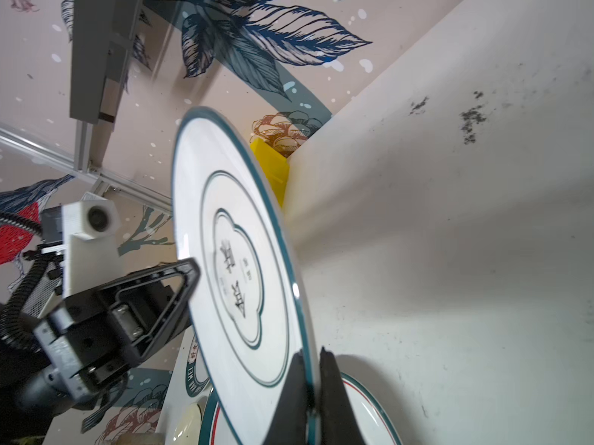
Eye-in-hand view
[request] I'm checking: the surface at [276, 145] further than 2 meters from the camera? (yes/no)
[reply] No.
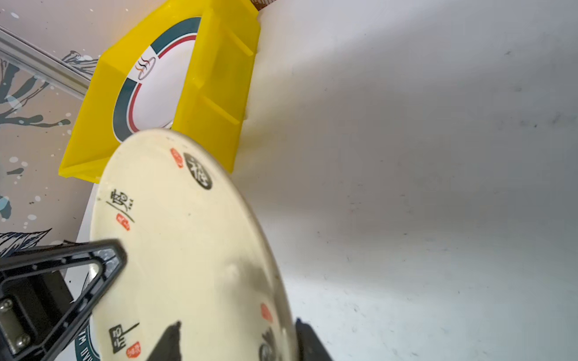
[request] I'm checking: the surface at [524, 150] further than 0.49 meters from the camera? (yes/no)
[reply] No.
